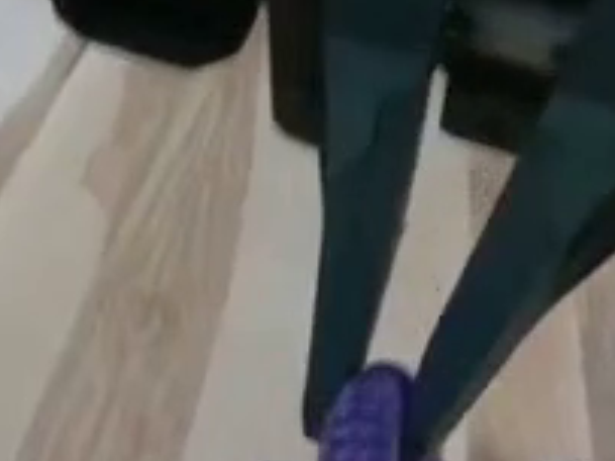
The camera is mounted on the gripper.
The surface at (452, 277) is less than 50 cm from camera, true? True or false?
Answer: True
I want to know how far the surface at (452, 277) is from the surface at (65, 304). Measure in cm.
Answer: 14.3 cm
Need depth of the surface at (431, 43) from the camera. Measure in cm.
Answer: 14.2 cm
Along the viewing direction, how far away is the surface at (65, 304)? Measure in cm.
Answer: 32.3 cm
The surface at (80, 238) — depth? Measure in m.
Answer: 0.350 m
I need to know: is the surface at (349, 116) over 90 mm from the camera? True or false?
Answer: True
